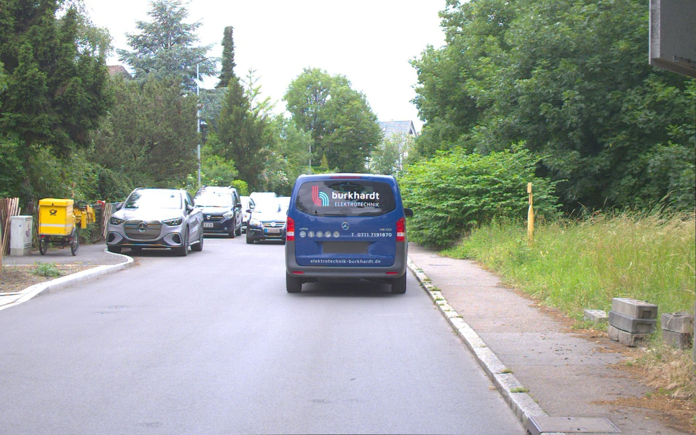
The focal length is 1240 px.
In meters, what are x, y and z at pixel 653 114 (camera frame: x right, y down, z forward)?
(7.76, -2.46, 31.33)

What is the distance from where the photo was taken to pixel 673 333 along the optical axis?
35.9 ft

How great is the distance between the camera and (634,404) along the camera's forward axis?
28.6 feet

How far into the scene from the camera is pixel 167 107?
4589 centimetres

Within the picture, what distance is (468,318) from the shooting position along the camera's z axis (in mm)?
14761

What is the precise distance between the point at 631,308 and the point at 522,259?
417 inches

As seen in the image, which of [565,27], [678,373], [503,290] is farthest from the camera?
[565,27]

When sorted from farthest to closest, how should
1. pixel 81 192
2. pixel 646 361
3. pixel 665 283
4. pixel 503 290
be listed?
pixel 81 192
pixel 503 290
pixel 665 283
pixel 646 361

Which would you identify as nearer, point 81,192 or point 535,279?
point 535,279

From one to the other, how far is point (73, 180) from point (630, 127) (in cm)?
1492

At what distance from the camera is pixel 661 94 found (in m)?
32.6

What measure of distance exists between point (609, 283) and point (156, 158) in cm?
2979

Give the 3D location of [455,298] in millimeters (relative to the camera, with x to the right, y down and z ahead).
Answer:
(1585, 1220, 17875)

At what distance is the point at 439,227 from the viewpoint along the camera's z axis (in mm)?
32725

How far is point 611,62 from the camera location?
110 ft

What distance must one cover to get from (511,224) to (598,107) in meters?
4.52

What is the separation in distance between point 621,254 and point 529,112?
57.4 ft

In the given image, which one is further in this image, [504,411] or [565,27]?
[565,27]

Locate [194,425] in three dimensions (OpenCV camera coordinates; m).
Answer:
(-1.01, 1.41, 8.30)

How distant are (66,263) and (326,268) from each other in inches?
325

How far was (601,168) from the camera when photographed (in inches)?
1332

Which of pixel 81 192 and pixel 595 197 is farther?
pixel 595 197

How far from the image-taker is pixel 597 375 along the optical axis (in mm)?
10156
